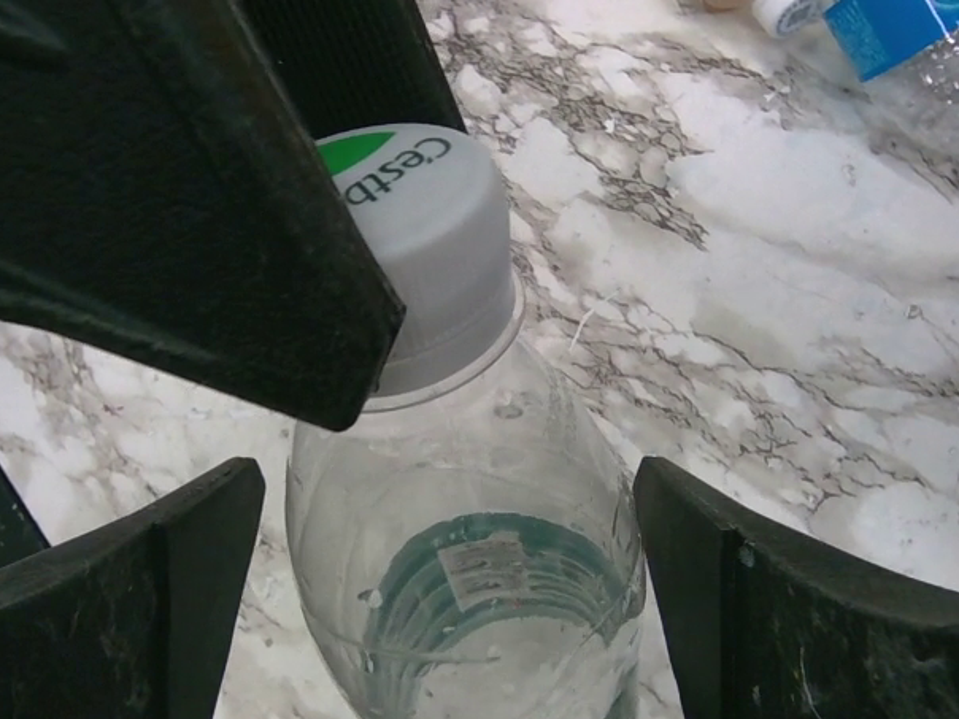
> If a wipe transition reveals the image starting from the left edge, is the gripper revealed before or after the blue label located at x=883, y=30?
before
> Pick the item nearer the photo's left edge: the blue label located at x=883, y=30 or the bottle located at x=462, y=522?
the bottle
